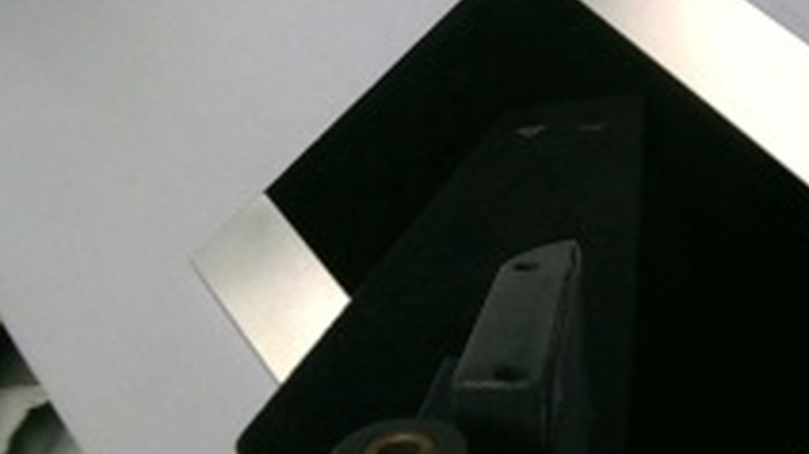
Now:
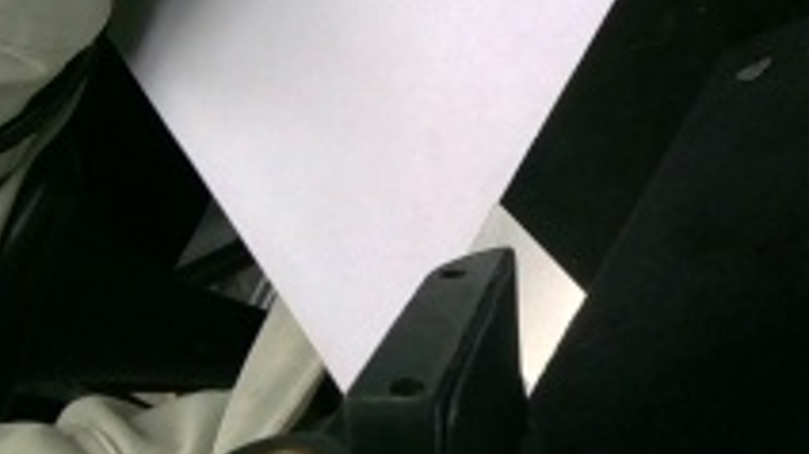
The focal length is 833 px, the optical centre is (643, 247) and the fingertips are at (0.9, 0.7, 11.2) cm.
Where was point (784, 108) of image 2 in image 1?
[554, 163]
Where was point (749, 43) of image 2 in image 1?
[529, 108]
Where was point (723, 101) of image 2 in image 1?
[502, 147]
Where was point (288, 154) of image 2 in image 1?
[5, 97]
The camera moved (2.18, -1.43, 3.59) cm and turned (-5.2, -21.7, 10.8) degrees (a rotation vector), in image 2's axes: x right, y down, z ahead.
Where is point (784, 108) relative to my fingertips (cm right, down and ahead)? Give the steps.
In image 1: (554, 163)
Lens distortion: small
Corrected for the turn = (554, 163) rotated by (5.2, 21.7, -10.8) degrees = (852, 70)
Disparity in x = 852 - 784 = 68 px
Pixels from centre = 852 - 643 = 209 px
Depth = (focal length * move right - pixels from centre * move ahead) / disparity = (833 * 2.18 - 209 * 3.59) / 68 = (1815.94 - 750.31) / 68 = 1065.63 / 68 = 15.7 cm
Right of the camera = (x - centre x) * depth / focal length = (784 - 643) * 15.7 / 833 = 2.7 cm
Down from the camera = (y - centre y) * depth / focal length = (108 - 247) * 15.7 / 833 = -2.6 cm
From the fingertips = (right, down, depth) - fingertips = (2.7, -2.6, 15.7) - (0.9, 0.7, 11.2) = (1.8, -3.3, 4.5) cm
Between the fingers? no
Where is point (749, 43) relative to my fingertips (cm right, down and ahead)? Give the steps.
In image 1: (529, 108)
Lens distortion: small
Corrected for the turn = (529, 108) rotated by (5.2, 21.7, -10.8) degrees = (816, 20)
Disparity in x = 816 - 749 = 67 px
Pixels from centre = 816 - 643 = 173 px
Depth = (focal length * move right - pixels from centre * move ahead) / disparity = (833 * 2.18 - 173 * 3.59) / 67 = (1815.94 - 621.07) / 67 = 1194.87 / 67 = 17.8 cm
Right of the camera = (x - centre x) * depth / focal length = (749 - 643) * 17.8 / 833 = 2.3 cm
Down from the camera = (y - centre y) * depth / focal length = (43 - 247) * 17.8 / 833 = -4.4 cm
From the fingertips = (right, down, depth) - fingertips = (2.3, -4.4, 17.8) - (0.9, 0.7, 11.2) = (1.4, -5.1, 6.6) cm
Between the fingers? no
